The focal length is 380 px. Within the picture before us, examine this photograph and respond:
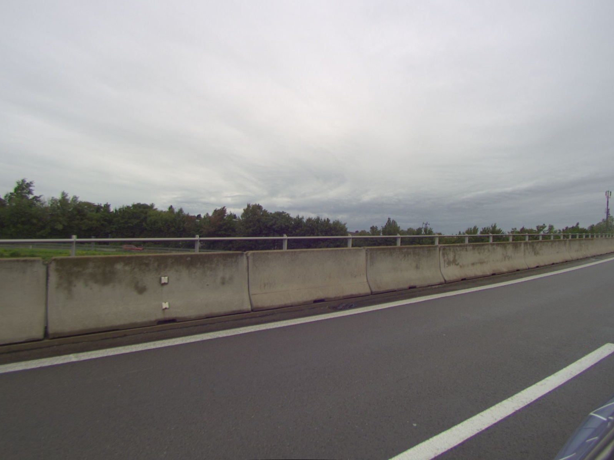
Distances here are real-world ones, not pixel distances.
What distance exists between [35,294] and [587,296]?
417 inches

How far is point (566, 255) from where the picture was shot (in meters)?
17.6

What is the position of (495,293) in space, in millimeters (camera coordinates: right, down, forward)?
(4376, 1416, 9025)

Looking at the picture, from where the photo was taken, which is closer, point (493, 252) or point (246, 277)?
point (246, 277)

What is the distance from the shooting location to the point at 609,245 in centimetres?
2520

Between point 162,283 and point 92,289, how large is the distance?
0.97m

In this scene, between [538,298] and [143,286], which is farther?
[538,298]

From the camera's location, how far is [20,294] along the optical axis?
480 cm

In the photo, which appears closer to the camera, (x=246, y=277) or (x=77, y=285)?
(x=77, y=285)

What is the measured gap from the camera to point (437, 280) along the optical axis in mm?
10106

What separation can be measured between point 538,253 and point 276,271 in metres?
12.8

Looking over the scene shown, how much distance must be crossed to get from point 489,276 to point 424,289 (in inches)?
141

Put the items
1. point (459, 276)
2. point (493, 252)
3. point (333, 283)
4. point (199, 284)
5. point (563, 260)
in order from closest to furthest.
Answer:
point (199, 284)
point (333, 283)
point (459, 276)
point (493, 252)
point (563, 260)

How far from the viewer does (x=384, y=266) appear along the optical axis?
8.97 meters

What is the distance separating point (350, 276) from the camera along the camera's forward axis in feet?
27.1

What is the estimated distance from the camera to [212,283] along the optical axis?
6319 mm

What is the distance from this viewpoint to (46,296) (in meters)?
4.94

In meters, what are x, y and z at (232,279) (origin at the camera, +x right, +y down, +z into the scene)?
(-1.29, 0.82, 6.57)

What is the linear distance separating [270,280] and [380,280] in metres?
2.94

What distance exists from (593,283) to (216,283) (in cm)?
1058

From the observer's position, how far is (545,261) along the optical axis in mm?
15561

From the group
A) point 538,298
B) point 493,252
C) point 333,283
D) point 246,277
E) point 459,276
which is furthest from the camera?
point 493,252

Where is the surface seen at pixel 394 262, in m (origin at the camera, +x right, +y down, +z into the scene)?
(2.08, 0.74, 9.20)
